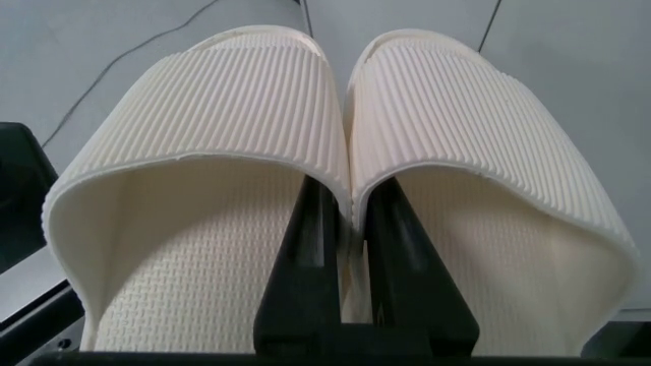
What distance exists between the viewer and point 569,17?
0.225 meters

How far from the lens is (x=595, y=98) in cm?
24.6

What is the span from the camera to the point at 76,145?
3.417 ft

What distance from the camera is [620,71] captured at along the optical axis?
222 millimetres

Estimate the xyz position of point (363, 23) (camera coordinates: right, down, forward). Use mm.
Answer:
(49, -197, 409)

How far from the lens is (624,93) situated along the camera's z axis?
0.229 m

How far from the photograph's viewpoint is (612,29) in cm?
21.1

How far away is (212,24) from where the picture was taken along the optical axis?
112.4 centimetres

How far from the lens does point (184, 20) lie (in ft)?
3.774

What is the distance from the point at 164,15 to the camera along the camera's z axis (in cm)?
117.6
